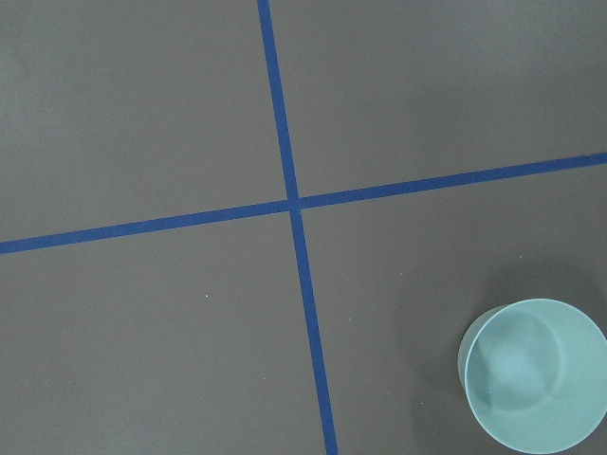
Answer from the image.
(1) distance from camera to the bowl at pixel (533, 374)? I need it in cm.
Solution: 39.2 centimeters
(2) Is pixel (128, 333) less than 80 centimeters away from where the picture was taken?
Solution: yes
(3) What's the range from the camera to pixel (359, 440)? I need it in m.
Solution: 0.386 meters
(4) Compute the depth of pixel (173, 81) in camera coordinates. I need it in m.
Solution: 0.388 meters
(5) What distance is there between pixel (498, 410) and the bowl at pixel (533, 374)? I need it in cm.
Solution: 4.6 centimeters
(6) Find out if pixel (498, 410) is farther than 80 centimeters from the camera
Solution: no
